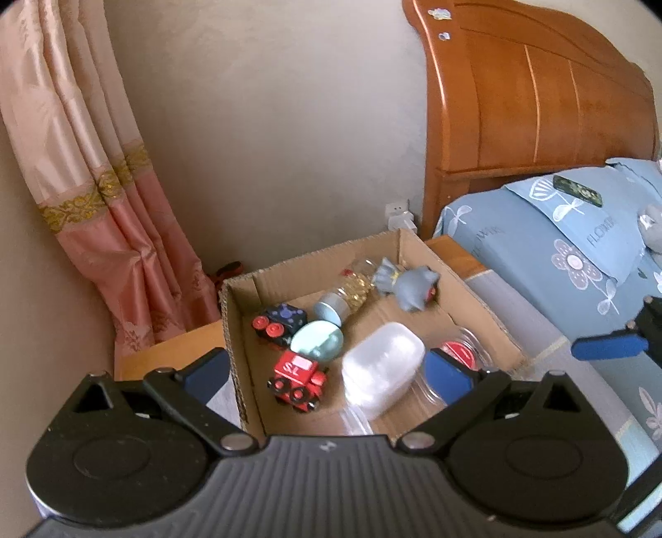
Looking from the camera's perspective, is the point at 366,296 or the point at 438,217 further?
the point at 438,217

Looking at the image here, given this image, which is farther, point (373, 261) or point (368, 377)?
point (373, 261)

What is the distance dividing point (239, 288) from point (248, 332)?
5.5 centimetres

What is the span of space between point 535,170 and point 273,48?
82.9 centimetres

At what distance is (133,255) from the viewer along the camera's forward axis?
512 mm

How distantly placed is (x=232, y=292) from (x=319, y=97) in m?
0.606

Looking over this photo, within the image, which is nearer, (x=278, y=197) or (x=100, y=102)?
(x=100, y=102)

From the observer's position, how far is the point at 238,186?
81.0 cm

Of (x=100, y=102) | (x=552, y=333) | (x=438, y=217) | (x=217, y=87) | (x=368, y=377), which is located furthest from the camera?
(x=438, y=217)

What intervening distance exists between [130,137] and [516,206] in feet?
3.073

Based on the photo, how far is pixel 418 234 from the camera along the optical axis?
1.026 metres

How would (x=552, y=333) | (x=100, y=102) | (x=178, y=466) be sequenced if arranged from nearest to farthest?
(x=178, y=466)
(x=552, y=333)
(x=100, y=102)

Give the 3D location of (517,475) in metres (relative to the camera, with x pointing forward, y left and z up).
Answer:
(0.044, -0.039, -0.040)

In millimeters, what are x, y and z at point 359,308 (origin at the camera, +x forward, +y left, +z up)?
(388, -41, -38)

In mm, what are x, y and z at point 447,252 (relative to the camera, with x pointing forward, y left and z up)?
(474, -194, 41)

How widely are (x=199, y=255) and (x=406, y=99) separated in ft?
2.565

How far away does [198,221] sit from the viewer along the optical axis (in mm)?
835

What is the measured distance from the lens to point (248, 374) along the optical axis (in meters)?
0.311

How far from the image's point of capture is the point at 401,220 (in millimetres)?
989

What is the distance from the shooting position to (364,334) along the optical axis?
0.357 m

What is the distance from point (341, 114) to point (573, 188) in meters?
0.674

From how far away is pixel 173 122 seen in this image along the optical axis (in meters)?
0.641

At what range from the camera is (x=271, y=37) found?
0.576 m
